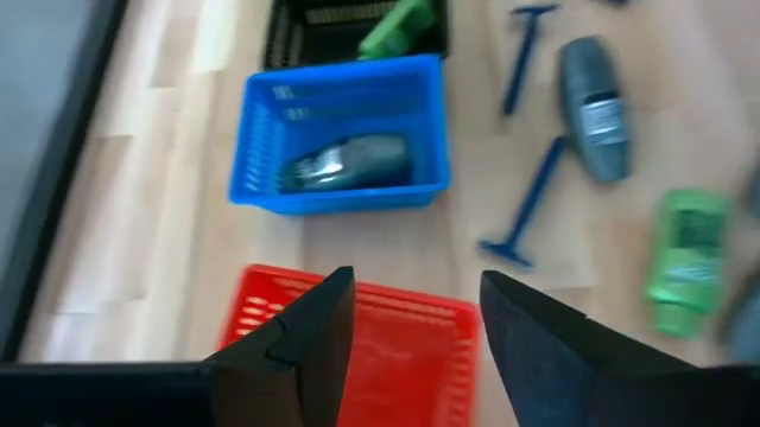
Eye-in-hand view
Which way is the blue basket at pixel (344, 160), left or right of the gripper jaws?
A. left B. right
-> A.
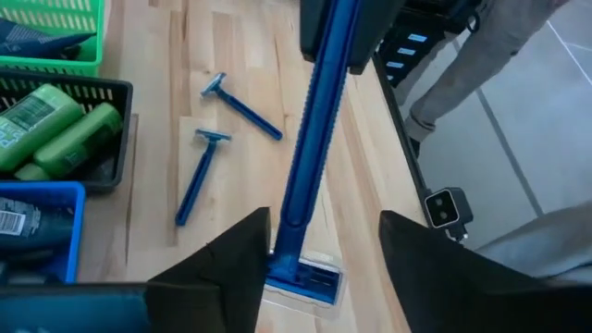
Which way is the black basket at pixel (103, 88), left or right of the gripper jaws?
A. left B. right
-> A.
